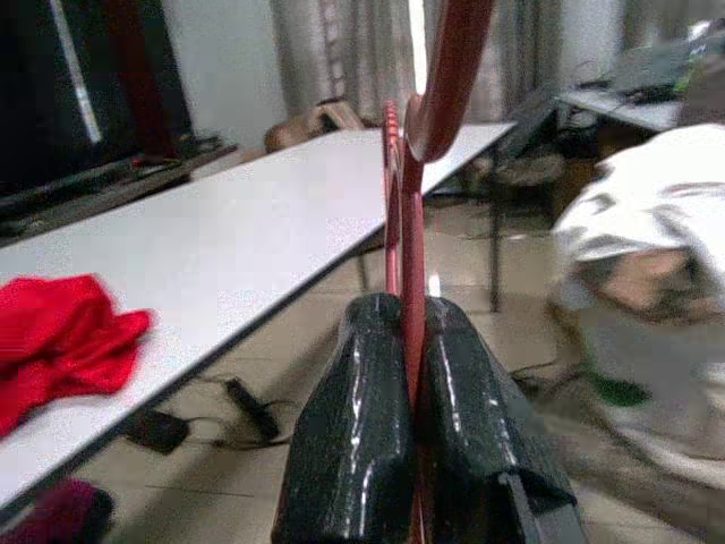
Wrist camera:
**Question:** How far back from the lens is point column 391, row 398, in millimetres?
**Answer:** 63

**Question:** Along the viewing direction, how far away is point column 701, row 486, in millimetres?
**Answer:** 530

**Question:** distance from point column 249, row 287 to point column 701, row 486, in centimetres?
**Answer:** 57.6

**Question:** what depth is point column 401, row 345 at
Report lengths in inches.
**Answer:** 2.9

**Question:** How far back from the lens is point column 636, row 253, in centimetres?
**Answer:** 48.3

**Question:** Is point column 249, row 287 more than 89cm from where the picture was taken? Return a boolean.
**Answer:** False

